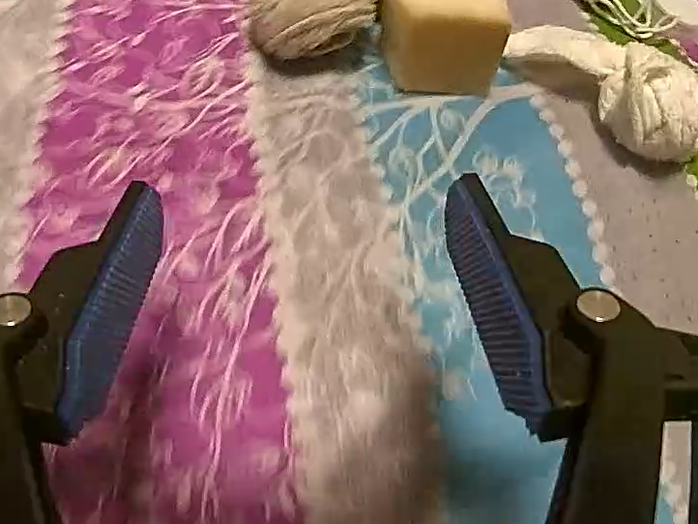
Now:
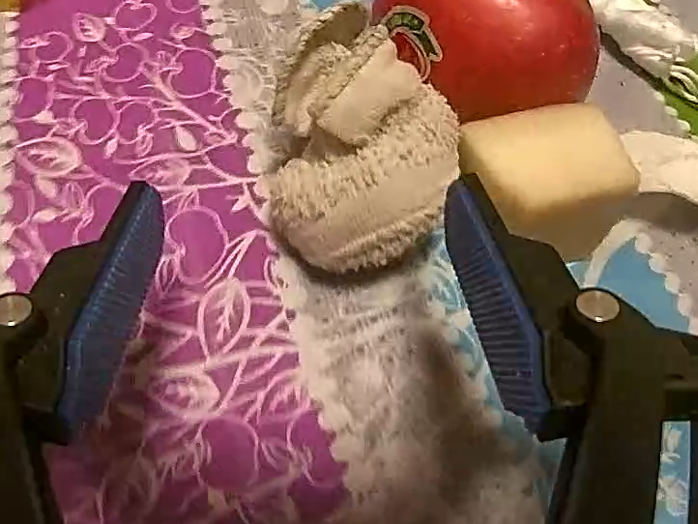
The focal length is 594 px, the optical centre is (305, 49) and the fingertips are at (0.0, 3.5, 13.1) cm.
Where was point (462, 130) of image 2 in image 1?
out of view
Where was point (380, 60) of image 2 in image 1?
out of view
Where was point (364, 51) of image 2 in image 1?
out of view
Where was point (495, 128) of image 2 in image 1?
out of view
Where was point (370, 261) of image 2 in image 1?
[305, 43]
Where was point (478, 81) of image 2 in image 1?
out of view
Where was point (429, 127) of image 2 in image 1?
out of view
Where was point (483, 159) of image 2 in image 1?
out of view
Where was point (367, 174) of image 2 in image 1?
out of view
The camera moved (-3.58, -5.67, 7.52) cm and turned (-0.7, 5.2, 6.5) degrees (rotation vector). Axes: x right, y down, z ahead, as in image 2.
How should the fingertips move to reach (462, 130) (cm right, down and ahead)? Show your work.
Match in image 1: out of view, so can't triangulate
Estimated depth ≈ 15.4 cm
Right of the camera ≈ 4.2 cm
Down from the camera ≈ 2.2 cm
Offset = (right, down, depth) − fingertips = (4.2, 2.2, 15.4) − (0.0, 3.5, 13.1) = (4.2, -1.3, 2.3) cm
Between the fingers? no
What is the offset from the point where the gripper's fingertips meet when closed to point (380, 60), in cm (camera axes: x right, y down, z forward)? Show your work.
Match in image 1: out of view, so can't triangulate
Estimated depth ≈ 15.3 cm
Right of the camera = (x − centre x) × depth ÷ focal length = (380 − 305) × 15.3 ÷ 594 = 1.9 cm
Down from the camera = (y − centre y) × depth ÷ focal length = (60 − 49) × 15.3 ÷ 594 = 0.3 cm
Offset = (right, down, depth) − fingertips = (1.9, 0.3, 15.3) − (0.0, 3.5, 13.1) = (1.9, -3.2, 2.2) cm
Between the fingers? no
